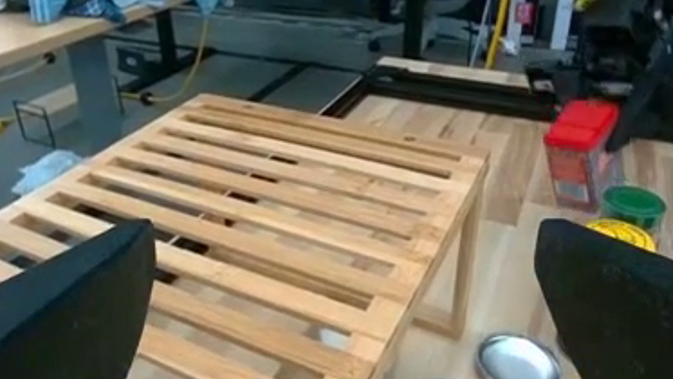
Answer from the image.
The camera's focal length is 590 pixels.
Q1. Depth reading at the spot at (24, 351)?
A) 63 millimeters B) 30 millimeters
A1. A) 63 millimeters

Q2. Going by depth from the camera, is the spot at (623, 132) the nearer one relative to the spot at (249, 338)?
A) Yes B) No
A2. B) No

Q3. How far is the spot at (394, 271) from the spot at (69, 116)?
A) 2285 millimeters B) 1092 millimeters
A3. A) 2285 millimeters

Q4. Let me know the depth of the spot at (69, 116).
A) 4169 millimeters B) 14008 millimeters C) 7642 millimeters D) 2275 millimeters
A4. D) 2275 millimeters

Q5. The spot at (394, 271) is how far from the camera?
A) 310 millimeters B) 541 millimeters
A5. A) 310 millimeters

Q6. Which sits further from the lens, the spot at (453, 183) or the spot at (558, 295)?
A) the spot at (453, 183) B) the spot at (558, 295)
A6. A) the spot at (453, 183)

